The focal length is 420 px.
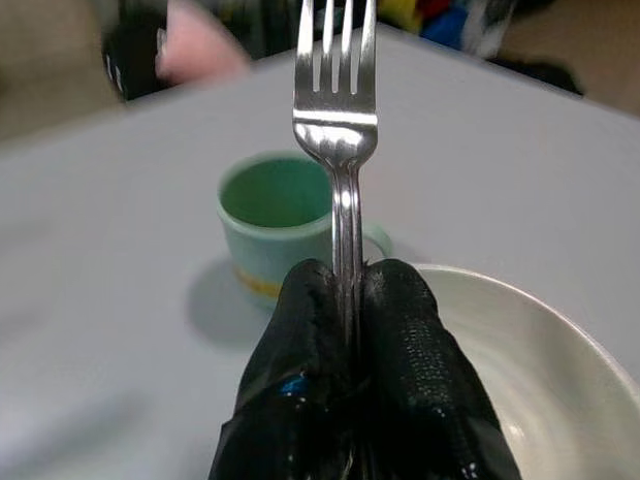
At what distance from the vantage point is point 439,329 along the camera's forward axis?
0.068 m

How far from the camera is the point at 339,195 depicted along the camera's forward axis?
0.111m

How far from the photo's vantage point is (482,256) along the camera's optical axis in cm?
32.5

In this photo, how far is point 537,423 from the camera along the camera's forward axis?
19.9 cm

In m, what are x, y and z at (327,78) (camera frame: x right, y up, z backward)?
(0.002, 0.047, -0.122)

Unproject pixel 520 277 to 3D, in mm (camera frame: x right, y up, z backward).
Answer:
(147, -27, -310)

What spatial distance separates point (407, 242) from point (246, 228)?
15.2 cm

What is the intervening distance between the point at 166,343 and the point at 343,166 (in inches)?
8.05

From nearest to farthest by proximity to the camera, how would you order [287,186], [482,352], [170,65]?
[482,352] → [287,186] → [170,65]

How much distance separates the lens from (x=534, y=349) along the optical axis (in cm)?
20.6

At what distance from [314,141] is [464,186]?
30.0 cm

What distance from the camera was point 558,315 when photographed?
0.667ft

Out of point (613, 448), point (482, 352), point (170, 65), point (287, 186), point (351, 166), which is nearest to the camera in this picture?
point (351, 166)

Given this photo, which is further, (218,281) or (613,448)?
(218,281)

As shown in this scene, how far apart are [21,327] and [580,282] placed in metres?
0.390

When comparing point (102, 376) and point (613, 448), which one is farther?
point (102, 376)

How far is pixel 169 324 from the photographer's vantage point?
0.278 meters

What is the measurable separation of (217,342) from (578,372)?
0.649ft

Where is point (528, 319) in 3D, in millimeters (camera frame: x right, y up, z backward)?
(102, -39, -209)

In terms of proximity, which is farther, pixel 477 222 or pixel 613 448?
pixel 477 222

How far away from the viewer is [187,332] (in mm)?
274

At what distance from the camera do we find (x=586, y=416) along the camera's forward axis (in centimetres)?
18.3
